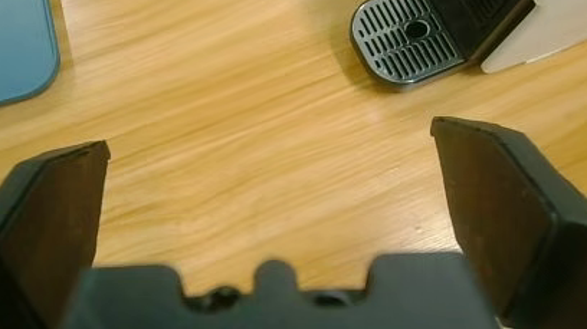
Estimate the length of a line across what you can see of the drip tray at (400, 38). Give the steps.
Physical size: about 7.6 cm
Edges: (364, 63), (439, 17)
Size in the image = sqrt((439 - 364)^2 + (63 - 17)^2) = 88 px
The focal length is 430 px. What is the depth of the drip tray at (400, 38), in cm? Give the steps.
Distance from the camera = focal length * physical size / size in the image = 430 * 7.6 / 88 = 37.1 cm
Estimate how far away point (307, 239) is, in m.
0.338
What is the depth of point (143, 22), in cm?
38.6
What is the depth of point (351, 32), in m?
0.356
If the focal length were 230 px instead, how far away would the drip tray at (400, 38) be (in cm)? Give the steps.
Distance from the camera = focal length * physical size / size in the image = 230 * 7.6 / 88 = 19.9 cm
